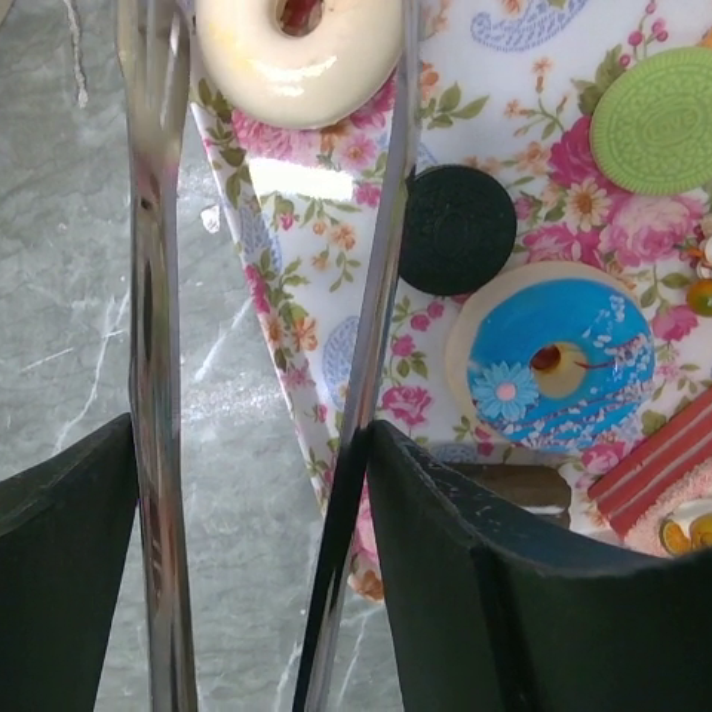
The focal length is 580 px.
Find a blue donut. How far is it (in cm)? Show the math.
Pixel: (598, 327)
Endpoints: (469, 364), (653, 364)
Span in pixels = 653 - 469 = 184 px
Real span ≈ 5.9 cm
Distance from the camera = focal length * real span / span in pixels = 580 * 5.9 / 184 = 18.6 cm
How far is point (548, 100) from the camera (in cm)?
20.0
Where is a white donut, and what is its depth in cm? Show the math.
Pixel: (291, 82)
Endpoints: (205, 64), (395, 64)
Span in pixels = 395 - 205 = 190 px
Real span ≈ 6.3 cm
Distance from the camera = focal length * real span / span in pixels = 580 * 6.3 / 190 = 19.2 cm
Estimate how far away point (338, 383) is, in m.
0.242
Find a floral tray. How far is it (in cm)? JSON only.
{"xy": [515, 70], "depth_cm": 19.9}
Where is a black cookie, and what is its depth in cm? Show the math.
Pixel: (460, 233)
Endpoints: (451, 293), (468, 167)
Span in pixels = sqrt((468 - 451)^2 + (293 - 167)^2) = 127 px
Real span ≈ 4.4 cm
Distance from the camera = focal length * real span / span in pixels = 580 * 4.4 / 127 = 20.1 cm
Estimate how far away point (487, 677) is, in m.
0.067
